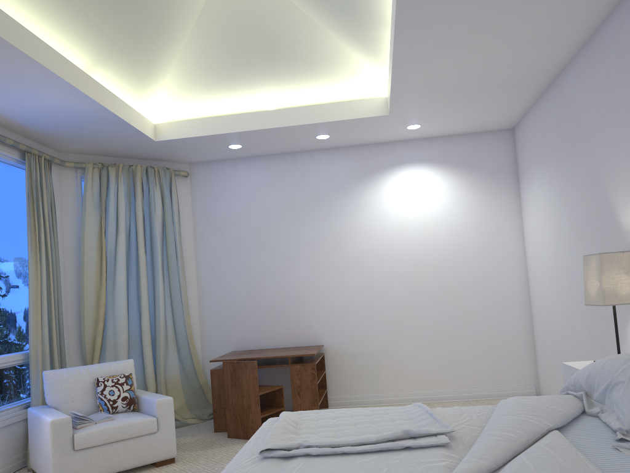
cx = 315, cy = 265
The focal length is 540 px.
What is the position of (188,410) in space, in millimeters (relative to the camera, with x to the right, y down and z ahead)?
(-1183, 1353, 5099)

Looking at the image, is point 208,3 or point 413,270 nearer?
point 208,3

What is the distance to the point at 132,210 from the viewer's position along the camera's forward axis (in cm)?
503

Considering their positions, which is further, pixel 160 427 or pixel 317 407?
pixel 317 407

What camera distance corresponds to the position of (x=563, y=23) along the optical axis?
308cm

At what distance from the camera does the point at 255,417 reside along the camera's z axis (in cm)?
421

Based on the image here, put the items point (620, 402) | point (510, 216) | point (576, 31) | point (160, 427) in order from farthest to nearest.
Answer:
point (510, 216) > point (160, 427) > point (576, 31) > point (620, 402)

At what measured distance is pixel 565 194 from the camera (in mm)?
3934

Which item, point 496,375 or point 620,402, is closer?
point 620,402

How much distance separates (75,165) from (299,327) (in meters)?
2.50

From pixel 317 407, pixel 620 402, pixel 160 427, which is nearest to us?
pixel 620 402

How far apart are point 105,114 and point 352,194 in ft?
7.70

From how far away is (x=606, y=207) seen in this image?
325cm

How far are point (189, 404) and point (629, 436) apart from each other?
13.2ft

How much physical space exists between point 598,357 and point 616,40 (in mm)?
1939

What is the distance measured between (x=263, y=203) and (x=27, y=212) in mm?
2095

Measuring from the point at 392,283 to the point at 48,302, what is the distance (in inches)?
118

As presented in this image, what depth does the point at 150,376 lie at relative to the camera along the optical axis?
491cm

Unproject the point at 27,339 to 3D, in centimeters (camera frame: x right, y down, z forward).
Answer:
(-225, 58, 426)

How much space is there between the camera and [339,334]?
5.25 metres

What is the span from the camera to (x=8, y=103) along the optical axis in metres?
3.61

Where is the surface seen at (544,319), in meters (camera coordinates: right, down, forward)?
(1.97, 0.46, 4.67)

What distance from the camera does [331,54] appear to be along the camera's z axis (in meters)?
4.27
